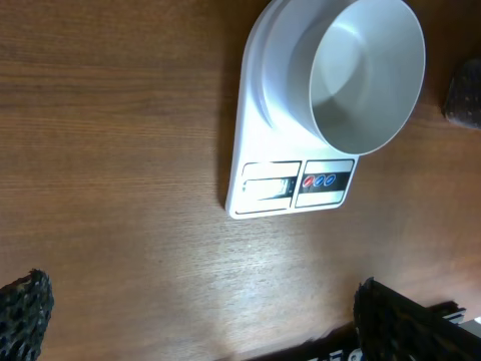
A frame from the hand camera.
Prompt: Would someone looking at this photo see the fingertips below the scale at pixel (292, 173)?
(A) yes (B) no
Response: A

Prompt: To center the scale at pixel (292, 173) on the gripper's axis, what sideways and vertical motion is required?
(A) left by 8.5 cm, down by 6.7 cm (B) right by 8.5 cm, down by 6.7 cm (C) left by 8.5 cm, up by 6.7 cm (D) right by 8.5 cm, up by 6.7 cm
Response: B

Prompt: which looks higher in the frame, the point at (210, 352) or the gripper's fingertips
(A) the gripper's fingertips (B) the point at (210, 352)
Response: A

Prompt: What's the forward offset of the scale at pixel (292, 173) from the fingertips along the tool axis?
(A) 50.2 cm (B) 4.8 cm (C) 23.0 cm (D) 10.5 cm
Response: C

